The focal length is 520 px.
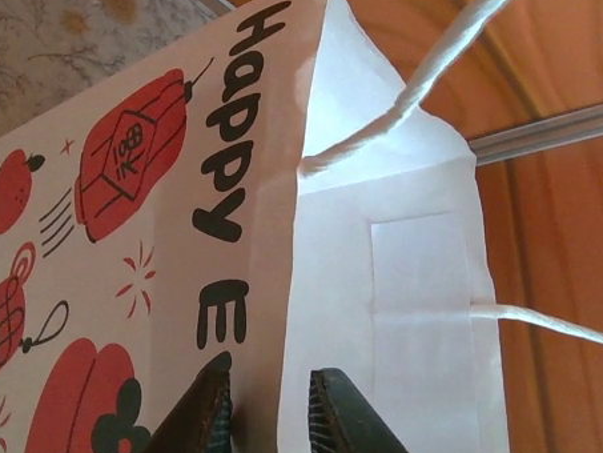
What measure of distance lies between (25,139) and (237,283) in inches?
5.78

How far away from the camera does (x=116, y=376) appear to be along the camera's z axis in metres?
0.123

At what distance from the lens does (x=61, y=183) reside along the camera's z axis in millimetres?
170

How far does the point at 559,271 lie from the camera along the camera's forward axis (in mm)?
789

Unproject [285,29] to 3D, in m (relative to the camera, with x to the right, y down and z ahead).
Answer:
(-0.004, -0.049, 0.127)

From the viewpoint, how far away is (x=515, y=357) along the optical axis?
0.792m

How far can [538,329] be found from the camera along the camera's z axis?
784 mm

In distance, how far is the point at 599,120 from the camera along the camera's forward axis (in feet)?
2.595

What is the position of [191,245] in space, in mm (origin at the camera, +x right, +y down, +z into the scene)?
(-26, 4, 120)

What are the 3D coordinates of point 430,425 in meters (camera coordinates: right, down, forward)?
(0.045, 0.070, 0.187)

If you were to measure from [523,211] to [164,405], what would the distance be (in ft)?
2.704

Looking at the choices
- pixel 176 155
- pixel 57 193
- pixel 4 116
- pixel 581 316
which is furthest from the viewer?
pixel 581 316

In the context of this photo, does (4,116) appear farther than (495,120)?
No

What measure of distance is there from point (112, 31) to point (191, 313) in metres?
0.363

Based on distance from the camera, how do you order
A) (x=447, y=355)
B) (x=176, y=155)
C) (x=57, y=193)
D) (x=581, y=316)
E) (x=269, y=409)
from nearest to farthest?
(x=269, y=409)
(x=176, y=155)
(x=57, y=193)
(x=447, y=355)
(x=581, y=316)

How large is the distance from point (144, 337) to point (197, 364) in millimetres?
21

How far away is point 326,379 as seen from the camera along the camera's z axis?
0.085 metres

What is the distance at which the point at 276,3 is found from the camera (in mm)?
135

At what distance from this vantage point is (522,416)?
2.514 ft

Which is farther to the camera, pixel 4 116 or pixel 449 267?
pixel 4 116

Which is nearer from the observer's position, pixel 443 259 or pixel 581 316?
pixel 443 259

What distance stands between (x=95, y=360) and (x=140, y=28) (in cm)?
37.2

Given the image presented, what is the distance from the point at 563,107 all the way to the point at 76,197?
0.803m
